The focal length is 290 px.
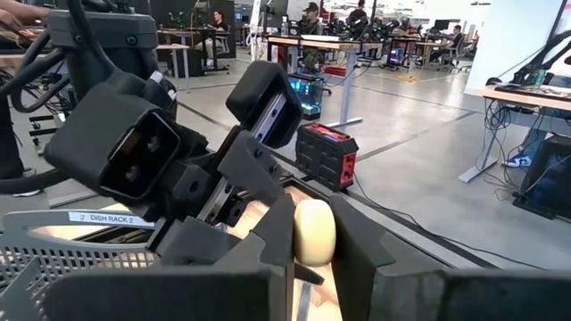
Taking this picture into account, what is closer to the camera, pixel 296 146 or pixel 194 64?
pixel 296 146

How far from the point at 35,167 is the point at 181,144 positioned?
285.8 cm

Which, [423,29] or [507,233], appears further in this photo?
[423,29]

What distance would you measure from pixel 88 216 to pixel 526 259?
2045mm

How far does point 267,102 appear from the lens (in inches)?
7.59

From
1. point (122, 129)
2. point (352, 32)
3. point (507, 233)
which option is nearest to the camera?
point (122, 129)

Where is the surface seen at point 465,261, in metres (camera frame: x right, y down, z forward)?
(0.961, 0.548, 1.524)

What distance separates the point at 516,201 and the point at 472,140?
1.227 metres

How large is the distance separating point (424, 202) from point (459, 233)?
321 mm

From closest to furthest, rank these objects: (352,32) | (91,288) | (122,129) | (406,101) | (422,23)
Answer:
(91,288)
(122,129)
(352,32)
(406,101)
(422,23)

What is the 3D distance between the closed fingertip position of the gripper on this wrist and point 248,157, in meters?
0.070

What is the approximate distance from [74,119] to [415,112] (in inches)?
170.03

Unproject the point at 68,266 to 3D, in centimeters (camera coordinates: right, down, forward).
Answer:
(-28.2, 14.1, 37.5)

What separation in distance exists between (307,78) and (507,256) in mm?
2627

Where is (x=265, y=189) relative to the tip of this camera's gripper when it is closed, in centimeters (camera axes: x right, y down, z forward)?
(-2.2, 0.0, 6.9)

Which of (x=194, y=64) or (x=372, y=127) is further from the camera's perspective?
(x=194, y=64)

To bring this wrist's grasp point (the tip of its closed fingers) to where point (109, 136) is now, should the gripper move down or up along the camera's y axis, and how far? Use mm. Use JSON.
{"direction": "up", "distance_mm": 29}

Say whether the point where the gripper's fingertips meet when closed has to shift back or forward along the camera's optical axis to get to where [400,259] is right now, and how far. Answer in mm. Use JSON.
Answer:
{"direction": "back", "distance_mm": 47}

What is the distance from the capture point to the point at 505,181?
2.337 metres

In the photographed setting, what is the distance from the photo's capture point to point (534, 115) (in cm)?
208.3

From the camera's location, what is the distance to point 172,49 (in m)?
4.686

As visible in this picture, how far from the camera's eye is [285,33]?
3684mm

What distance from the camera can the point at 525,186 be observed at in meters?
2.072

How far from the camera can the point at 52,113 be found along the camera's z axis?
9.685ft

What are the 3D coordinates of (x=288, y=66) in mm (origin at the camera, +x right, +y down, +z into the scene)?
(62, -1262, 3973)

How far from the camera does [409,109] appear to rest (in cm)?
409.1

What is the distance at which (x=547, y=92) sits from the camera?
1934mm
